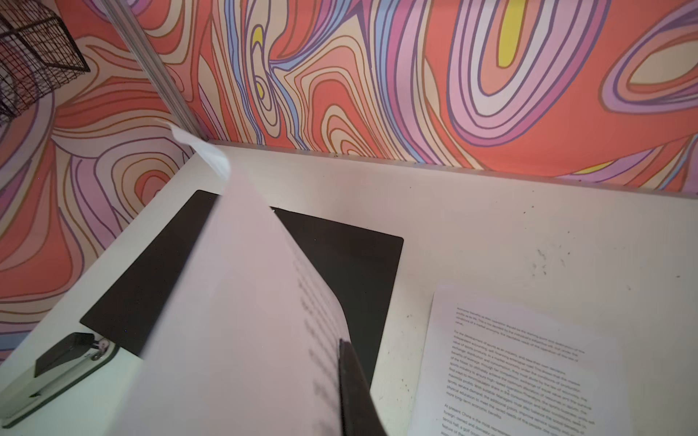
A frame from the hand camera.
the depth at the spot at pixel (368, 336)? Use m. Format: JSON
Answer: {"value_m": 0.345}
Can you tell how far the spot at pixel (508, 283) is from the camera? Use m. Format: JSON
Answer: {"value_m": 0.361}
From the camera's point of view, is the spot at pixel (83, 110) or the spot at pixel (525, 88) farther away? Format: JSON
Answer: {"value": "spot at pixel (83, 110)"}
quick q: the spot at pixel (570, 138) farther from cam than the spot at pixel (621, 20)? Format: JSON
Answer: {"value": true}
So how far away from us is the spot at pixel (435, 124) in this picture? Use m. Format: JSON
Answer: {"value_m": 0.494}
